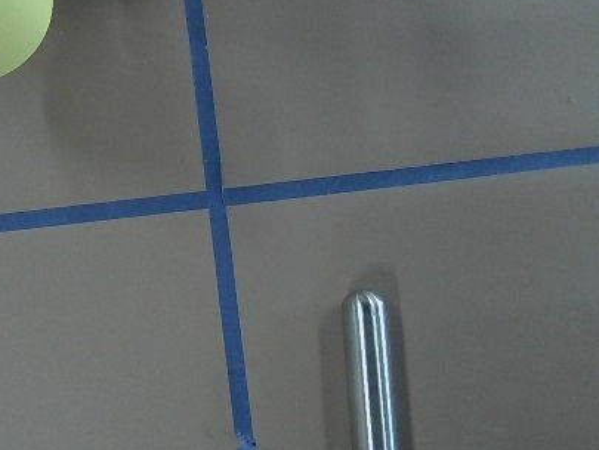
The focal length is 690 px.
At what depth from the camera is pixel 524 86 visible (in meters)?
0.40

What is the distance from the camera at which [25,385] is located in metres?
0.36

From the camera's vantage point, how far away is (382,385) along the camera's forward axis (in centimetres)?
37.0

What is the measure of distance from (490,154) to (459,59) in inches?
2.20

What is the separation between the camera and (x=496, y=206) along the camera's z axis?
39.7 centimetres

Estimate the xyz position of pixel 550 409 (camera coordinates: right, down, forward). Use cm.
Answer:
(14.0, 10.3, 39.6)

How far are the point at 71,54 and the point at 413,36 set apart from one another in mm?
189

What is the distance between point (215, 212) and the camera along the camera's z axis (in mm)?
377

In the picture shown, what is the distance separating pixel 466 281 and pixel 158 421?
0.19m

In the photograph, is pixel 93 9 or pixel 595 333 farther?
pixel 595 333

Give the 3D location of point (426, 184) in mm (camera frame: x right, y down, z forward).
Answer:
(70, -23, 393)

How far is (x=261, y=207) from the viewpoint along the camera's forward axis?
0.38 metres

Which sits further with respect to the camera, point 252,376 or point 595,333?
point 595,333

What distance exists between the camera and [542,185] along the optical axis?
401 millimetres

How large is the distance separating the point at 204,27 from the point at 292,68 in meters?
0.05

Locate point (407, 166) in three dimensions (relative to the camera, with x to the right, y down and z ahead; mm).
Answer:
(60, -32, 392)

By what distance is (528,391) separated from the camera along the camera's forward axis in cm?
39.5

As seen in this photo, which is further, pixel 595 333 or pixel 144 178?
pixel 595 333

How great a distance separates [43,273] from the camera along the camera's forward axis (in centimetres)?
36.3

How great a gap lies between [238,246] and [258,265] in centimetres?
1.5

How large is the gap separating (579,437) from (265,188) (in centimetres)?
22.4
